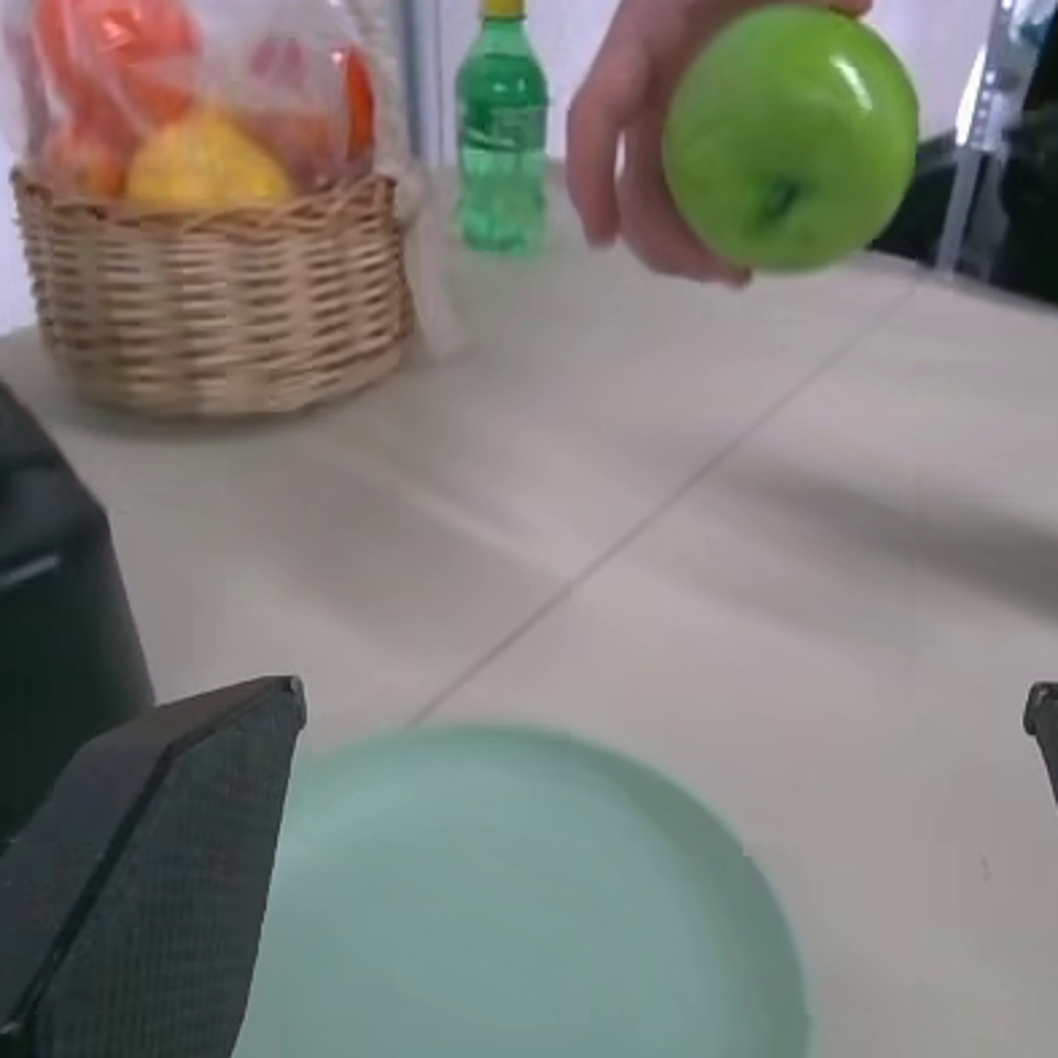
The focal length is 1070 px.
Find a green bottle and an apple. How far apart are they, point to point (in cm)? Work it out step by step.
Green bottle: pixel (502, 82), depth ≈ 67.5 cm
Apple: pixel (790, 157), depth ≈ 30.9 cm
Gap across the image ≈ 23.9 cm
Depth gap = 67.5 − 30.9 = 36.6 cm
Total distance = √(gap across the image² + depth gap²) = √(23.9² + 36.6²) = 43.7 cm
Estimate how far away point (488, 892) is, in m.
0.331
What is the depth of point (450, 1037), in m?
0.296
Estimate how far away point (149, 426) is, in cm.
53.3
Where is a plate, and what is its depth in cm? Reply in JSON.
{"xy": [526, 1045], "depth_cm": 29.5}
